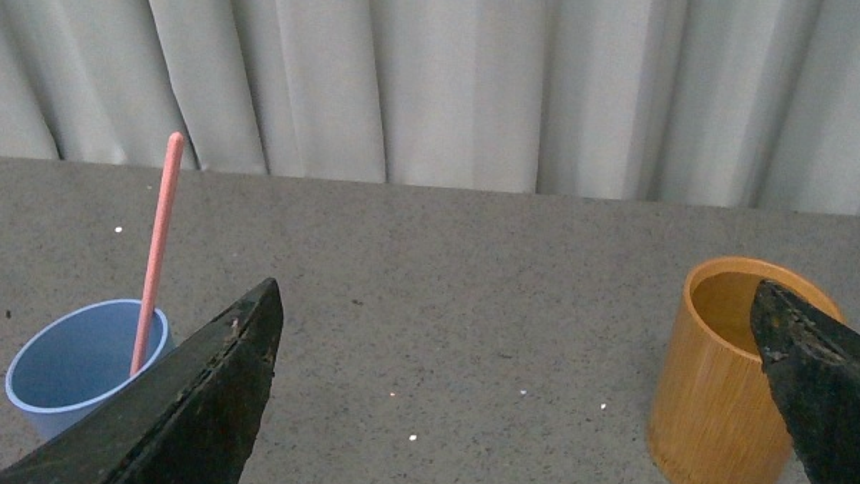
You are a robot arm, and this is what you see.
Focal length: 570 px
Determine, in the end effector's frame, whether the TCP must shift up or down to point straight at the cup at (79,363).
down
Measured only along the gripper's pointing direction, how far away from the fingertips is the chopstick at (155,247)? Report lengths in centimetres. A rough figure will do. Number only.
19
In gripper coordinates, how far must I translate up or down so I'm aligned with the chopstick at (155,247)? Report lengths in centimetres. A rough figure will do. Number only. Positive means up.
-14
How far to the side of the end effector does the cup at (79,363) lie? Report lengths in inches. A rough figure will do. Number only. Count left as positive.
9
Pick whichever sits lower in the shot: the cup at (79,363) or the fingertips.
the cup at (79,363)
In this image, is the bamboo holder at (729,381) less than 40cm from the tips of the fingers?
yep
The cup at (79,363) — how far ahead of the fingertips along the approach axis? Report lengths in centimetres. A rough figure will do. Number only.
16
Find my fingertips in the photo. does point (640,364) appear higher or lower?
lower
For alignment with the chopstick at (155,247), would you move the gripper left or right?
left
